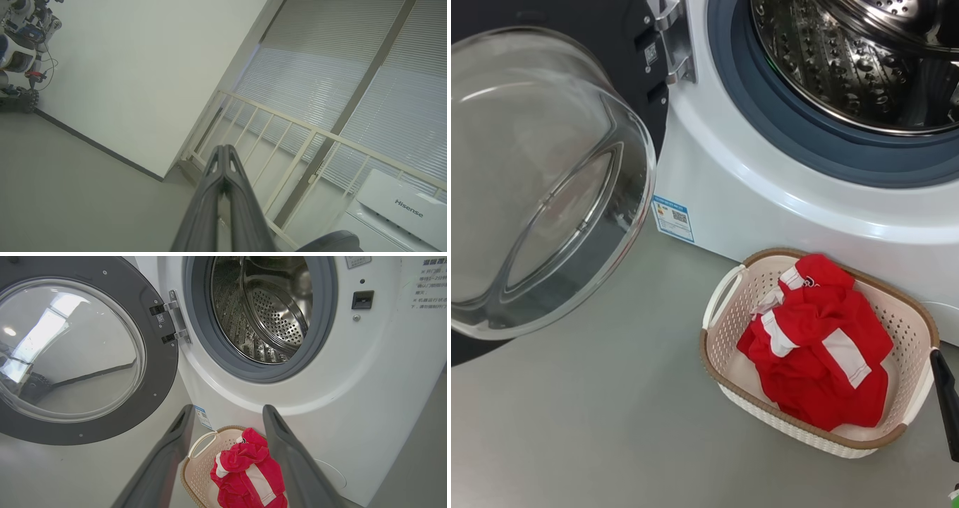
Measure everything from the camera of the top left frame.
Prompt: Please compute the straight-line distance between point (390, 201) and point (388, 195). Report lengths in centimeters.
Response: 1.4 cm

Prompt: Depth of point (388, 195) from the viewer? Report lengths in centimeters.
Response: 40.6 cm

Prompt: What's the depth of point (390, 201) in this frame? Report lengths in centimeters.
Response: 39.8 cm

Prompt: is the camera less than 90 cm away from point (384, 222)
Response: yes

